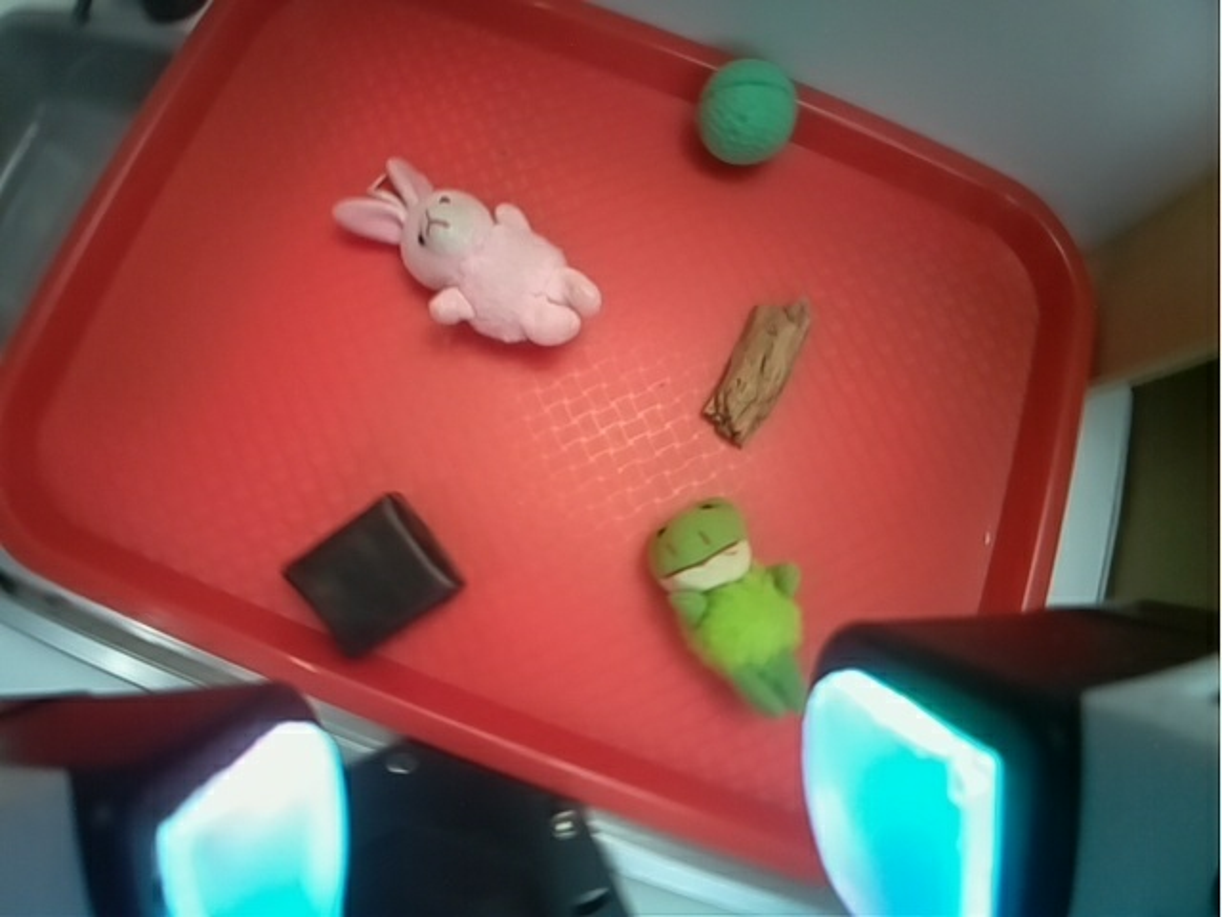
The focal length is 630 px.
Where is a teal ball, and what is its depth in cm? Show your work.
Location: (743, 109)
Edge pixels: (747, 58), (747, 165)
Apparent size = 165 − 58 = 107 px
Physical size ≈ 4.7 cm
Depth = focal length × physical size / apparent size = 630 × 4.7 / 107 = 27.7 cm
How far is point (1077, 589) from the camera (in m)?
0.27
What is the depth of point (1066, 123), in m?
0.26
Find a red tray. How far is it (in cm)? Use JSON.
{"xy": [172, 497], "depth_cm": 24.9}
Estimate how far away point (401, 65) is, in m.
0.28
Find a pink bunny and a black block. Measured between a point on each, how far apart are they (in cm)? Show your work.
Pink bunny: pixel (478, 256), depth ≈ 25.4 cm
Black block: pixel (373, 570), depth ≈ 23.4 cm
Offset across the image ≈ 12.9 cm
Depth offset = 25.4 − 23.4 = 2.0 cm
Total distance = √(offset across the image² + depth offset²) = √(12.9² + 2.0²) = 13.1 cm
